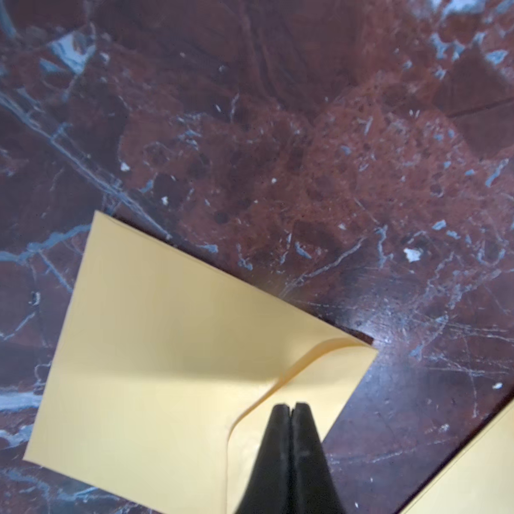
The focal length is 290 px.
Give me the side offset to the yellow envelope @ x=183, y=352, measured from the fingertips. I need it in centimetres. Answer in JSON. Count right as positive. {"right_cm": -4.1}
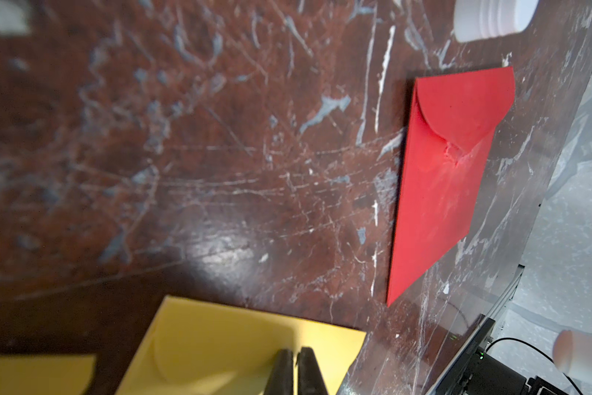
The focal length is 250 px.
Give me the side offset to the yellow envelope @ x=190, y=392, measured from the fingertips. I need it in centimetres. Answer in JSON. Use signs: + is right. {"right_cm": -3.2}
